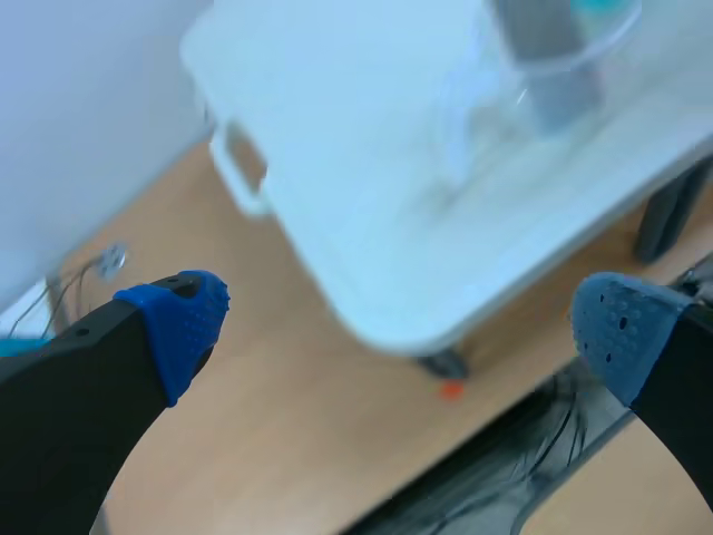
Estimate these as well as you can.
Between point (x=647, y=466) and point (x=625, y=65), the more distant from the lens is point (x=647, y=466).
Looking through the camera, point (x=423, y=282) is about 0.295 metres away.
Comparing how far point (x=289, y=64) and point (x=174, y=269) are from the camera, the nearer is point (x=289, y=64).
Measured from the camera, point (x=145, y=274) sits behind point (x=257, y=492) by 0.224 metres.
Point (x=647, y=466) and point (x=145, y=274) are 0.738 metres apart.
